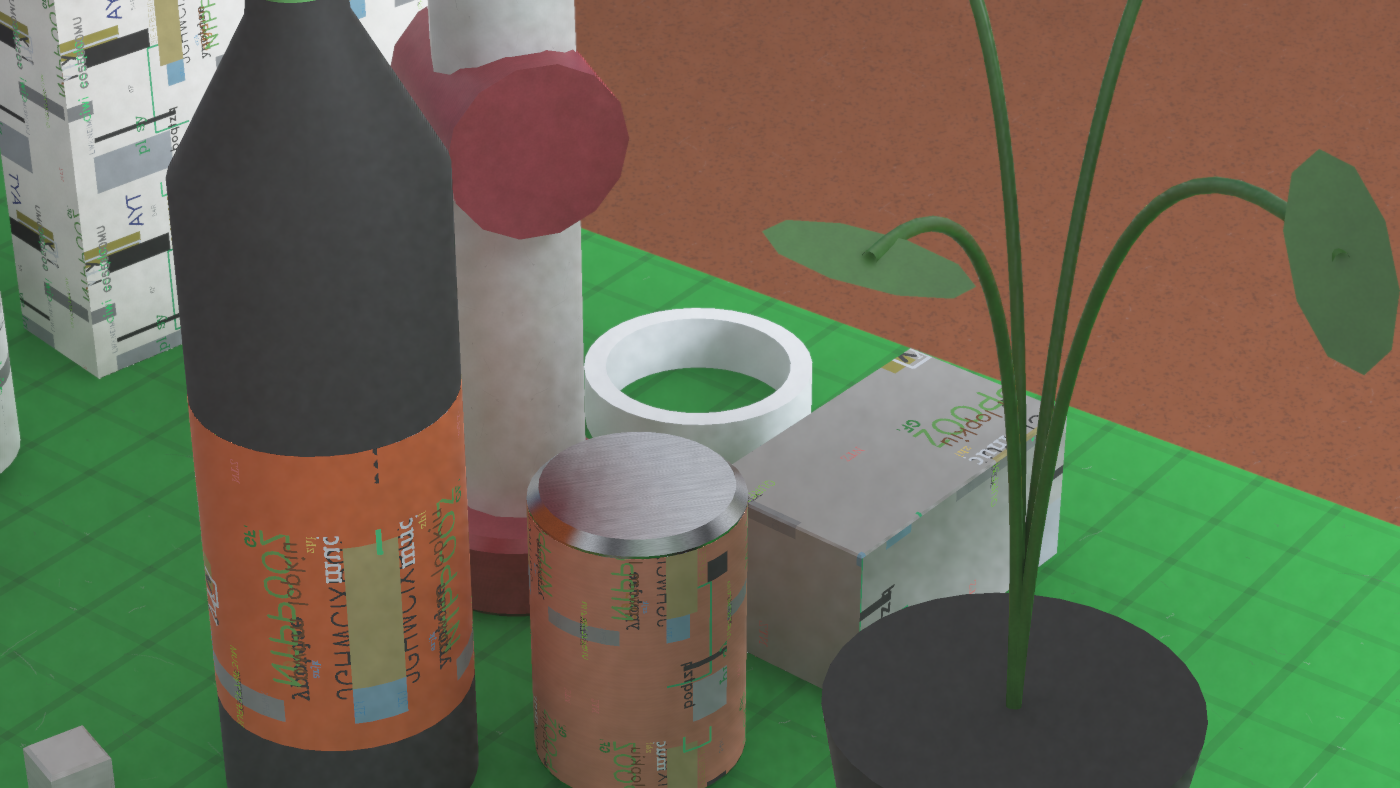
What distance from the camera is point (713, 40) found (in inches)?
123.04

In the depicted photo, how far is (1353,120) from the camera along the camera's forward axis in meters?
2.969

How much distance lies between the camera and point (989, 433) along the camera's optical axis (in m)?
1.128

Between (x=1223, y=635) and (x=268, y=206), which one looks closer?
(x=268, y=206)

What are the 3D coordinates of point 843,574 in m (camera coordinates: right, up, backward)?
(0.050, -0.063, -1.069)

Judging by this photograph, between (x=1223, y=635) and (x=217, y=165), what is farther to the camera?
(x=1223, y=635)

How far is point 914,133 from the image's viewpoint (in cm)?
294.3

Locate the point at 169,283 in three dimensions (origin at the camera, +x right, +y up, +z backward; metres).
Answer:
(-0.225, 0.047, -1.293)

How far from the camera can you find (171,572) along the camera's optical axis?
1.165 metres

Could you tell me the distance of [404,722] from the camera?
1009 mm

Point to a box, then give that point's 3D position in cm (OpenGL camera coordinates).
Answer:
(880, 509), at (6.4, -4.1, -108.4)

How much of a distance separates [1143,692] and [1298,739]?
172 millimetres

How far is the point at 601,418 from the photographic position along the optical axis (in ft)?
4.050

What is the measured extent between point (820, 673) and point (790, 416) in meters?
0.161

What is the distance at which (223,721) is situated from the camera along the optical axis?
1.033m

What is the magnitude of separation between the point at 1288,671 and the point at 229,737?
383 millimetres

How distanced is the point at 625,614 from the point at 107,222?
36.8 cm

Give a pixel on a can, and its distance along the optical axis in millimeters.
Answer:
[638,612], 998 millimeters

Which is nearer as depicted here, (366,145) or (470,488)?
(366,145)
